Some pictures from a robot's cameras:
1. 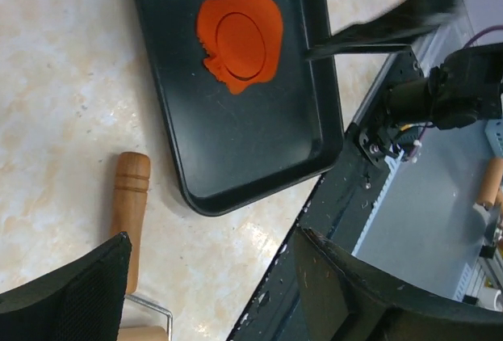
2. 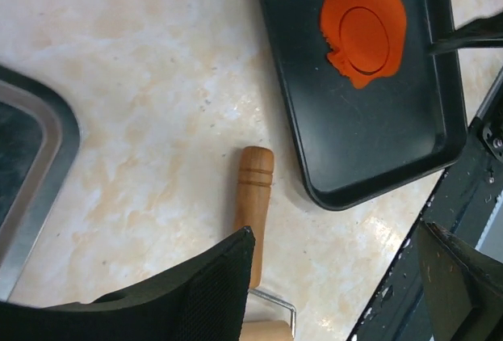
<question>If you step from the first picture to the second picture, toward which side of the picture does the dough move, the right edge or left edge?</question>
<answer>right edge</answer>
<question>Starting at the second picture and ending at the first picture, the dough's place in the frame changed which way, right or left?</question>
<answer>left</answer>
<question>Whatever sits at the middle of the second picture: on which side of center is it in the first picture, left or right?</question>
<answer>left</answer>
